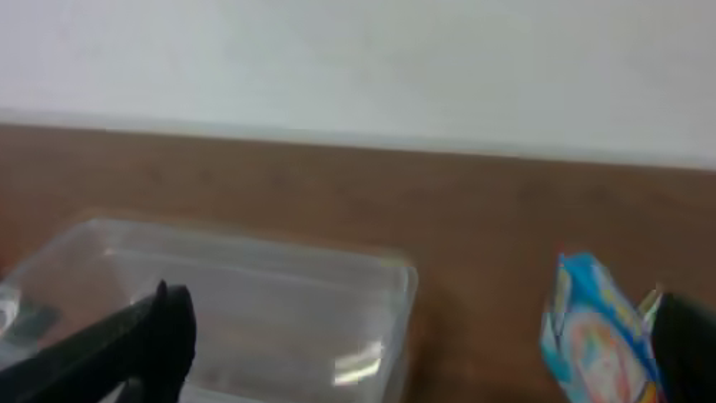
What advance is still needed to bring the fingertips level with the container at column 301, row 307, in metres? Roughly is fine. 0.24 metres
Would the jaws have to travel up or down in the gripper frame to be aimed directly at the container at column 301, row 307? down
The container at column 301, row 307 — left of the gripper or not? yes
